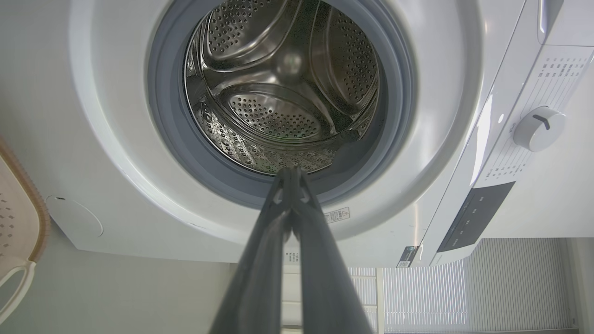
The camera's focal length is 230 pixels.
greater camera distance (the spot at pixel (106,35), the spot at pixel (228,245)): The spot at pixel (228,245).
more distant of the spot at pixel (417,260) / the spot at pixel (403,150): The spot at pixel (417,260).
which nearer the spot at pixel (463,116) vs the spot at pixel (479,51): The spot at pixel (479,51).
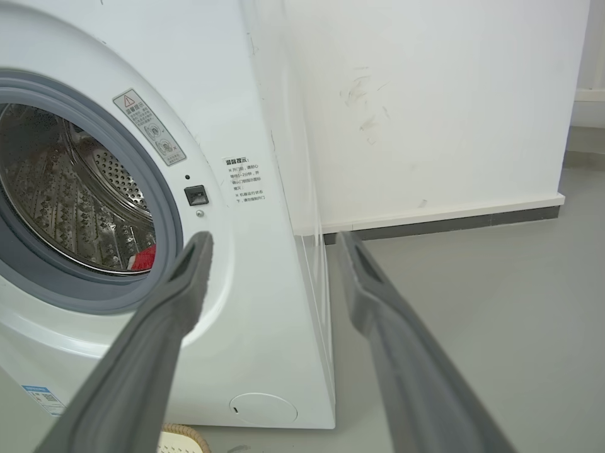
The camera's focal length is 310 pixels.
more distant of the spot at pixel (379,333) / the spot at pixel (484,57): The spot at pixel (484,57).
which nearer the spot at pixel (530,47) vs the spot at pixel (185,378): The spot at pixel (185,378).
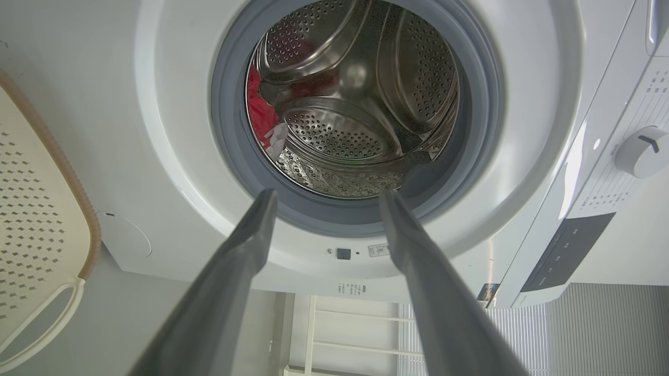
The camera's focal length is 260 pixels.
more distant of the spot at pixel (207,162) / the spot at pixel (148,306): The spot at pixel (148,306).
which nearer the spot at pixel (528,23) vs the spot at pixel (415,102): The spot at pixel (528,23).
